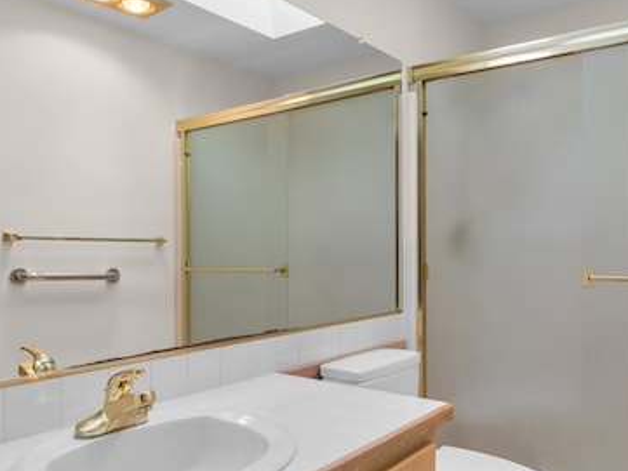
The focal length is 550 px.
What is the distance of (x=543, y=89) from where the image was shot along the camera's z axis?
2.06 meters

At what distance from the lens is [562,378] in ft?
6.50

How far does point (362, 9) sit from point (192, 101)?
3.14ft

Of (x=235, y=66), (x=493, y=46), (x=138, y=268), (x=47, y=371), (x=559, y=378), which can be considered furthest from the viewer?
(x=493, y=46)

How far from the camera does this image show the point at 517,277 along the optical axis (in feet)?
6.87

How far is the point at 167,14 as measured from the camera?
136 cm

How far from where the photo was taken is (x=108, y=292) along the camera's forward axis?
3.94 feet

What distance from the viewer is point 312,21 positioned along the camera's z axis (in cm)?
184

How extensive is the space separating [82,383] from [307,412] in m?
0.47

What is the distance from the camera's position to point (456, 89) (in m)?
2.25

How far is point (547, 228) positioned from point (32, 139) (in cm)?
170

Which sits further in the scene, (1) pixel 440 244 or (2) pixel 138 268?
(1) pixel 440 244

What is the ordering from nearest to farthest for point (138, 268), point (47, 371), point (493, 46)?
point (47, 371)
point (138, 268)
point (493, 46)

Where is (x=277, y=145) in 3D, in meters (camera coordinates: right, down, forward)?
(-0.11, -0.28, 1.74)

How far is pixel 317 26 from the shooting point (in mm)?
1858

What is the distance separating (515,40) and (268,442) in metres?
2.63

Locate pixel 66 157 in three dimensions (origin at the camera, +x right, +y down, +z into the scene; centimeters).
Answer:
(-50, -16, 114)

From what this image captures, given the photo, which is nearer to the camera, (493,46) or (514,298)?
(514,298)

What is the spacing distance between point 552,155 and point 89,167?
161 centimetres

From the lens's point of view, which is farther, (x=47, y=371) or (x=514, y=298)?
(x=514, y=298)

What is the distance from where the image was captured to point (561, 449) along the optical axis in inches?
77.6

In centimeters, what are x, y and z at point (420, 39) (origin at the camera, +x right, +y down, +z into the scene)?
(45, -83, 240)

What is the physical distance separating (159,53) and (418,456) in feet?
3.51
